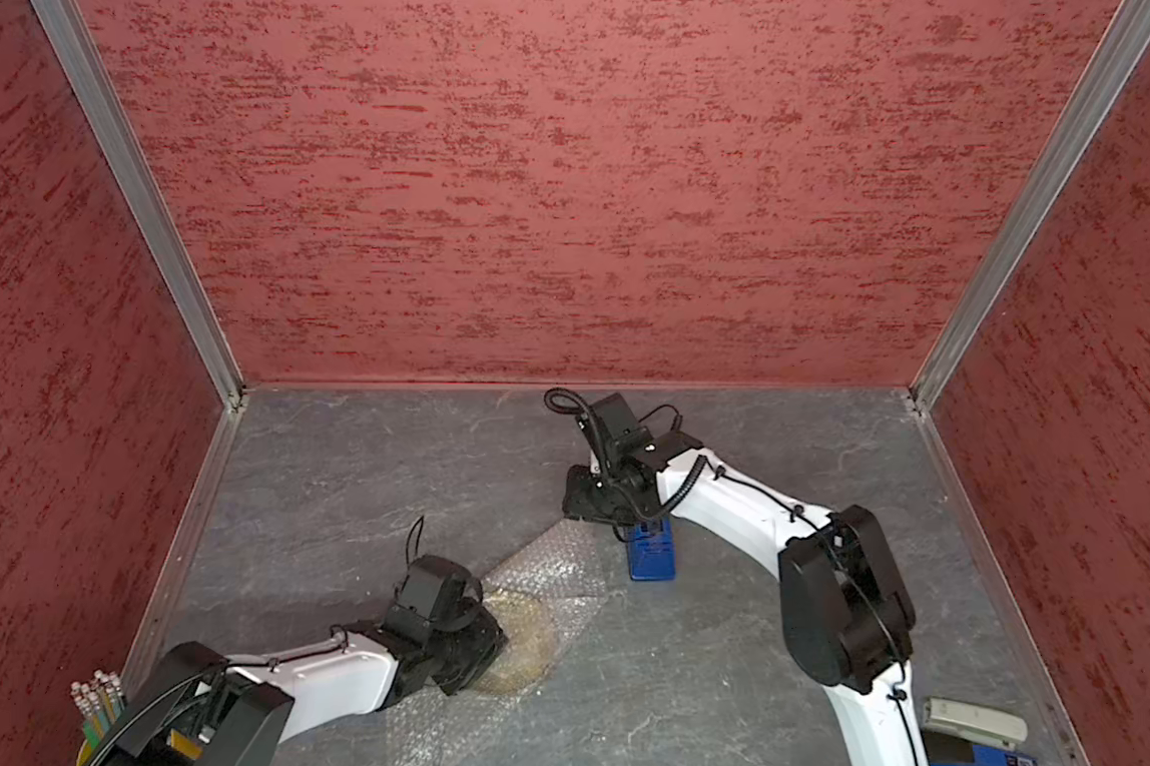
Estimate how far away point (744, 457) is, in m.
1.153
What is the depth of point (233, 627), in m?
0.961
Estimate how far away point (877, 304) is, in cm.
113.6
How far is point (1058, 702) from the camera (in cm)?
95.0
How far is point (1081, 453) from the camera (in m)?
0.916
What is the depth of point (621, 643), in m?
0.947
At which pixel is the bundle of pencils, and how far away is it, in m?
(100, 698), 0.716 m
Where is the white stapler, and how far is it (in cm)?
(994, 727), 84.3 cm
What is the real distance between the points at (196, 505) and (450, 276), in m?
0.537
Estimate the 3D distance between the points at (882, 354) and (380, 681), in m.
0.985
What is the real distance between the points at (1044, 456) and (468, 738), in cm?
84.8
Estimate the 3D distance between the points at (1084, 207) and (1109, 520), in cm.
39.3
